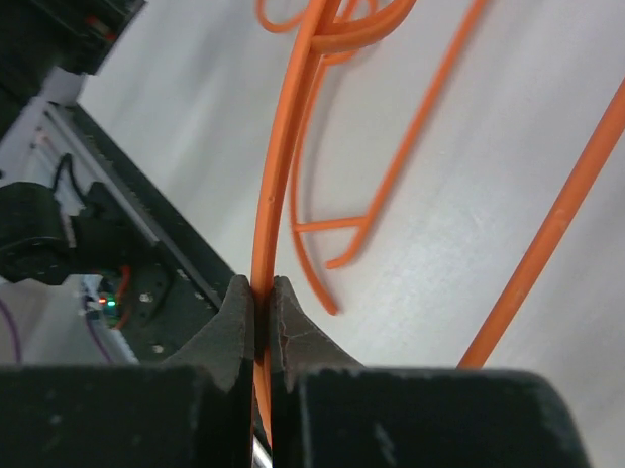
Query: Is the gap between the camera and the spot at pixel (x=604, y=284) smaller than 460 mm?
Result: Yes.
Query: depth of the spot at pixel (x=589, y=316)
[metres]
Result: Its depth is about 0.247 m.
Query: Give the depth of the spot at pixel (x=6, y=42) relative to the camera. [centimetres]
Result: Approximately 25.9 cm.
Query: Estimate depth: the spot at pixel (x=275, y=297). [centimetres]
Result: Around 11.9 cm.
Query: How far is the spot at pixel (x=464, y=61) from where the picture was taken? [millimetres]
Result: It's about 295 mm away.
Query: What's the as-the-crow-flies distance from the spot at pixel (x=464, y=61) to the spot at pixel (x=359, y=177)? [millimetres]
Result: It's about 101 mm.
